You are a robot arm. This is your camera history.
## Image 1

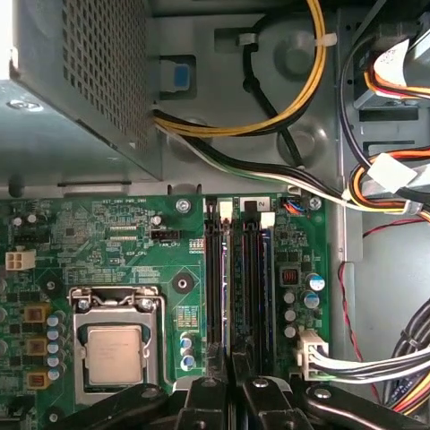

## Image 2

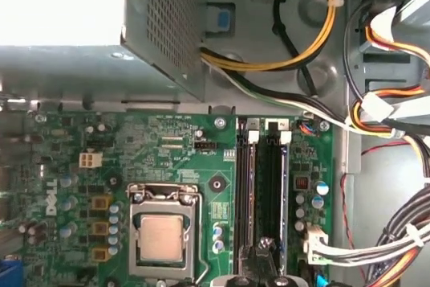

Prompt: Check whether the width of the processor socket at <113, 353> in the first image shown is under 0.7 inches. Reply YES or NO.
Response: NO.

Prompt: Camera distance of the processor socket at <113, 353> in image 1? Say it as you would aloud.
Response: Eight inches.

